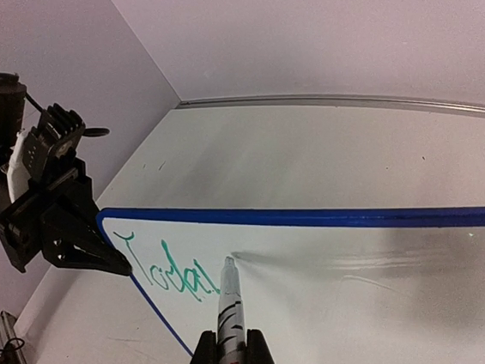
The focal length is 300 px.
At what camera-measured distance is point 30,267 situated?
1.802ft

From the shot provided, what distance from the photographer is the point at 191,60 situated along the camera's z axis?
2.181ft

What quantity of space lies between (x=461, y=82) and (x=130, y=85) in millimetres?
726

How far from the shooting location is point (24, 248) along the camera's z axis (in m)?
0.18

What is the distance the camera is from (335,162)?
0.41 meters

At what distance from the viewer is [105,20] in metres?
0.61

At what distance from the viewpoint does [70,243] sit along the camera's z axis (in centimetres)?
21.4

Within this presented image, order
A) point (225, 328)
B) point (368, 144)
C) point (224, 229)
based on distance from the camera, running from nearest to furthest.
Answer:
point (225, 328) → point (224, 229) → point (368, 144)

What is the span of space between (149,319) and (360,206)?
32.3 cm

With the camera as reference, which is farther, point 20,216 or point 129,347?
point 129,347

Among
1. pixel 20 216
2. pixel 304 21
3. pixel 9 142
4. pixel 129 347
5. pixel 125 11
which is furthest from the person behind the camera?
pixel 125 11

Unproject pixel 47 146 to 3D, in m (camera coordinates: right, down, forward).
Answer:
(-0.115, -0.022, 0.149)

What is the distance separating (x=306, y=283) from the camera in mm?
130

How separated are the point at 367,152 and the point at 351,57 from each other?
17.6 centimetres

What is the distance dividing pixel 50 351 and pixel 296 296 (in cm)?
52.4

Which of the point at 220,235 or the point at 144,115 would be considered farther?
the point at 144,115

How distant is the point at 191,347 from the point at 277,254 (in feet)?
0.60

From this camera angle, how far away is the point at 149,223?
0.537 ft

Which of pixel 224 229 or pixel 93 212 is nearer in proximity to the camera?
pixel 224 229

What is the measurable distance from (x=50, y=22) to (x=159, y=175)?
446 mm

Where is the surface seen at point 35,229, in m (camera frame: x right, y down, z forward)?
(-0.158, 0.035, 0.186)

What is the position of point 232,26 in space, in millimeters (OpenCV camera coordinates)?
(-18, -305, 526)

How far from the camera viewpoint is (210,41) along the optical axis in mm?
587
